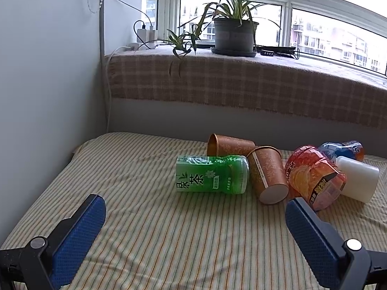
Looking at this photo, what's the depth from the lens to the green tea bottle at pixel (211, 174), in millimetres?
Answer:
The depth is 333 mm.
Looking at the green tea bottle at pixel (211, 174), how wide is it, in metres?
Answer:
I'd say 0.058 m.
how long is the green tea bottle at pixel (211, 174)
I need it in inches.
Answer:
4.6 in end to end.
